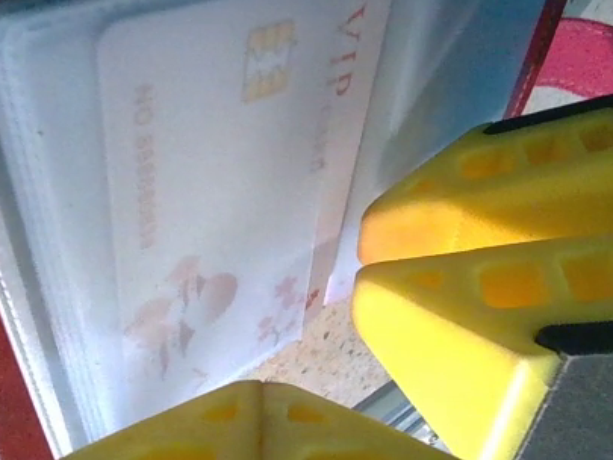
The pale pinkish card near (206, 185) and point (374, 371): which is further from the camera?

point (374, 371)

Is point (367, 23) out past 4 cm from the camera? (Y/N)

Y

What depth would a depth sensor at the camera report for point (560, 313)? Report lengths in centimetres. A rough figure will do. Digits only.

9

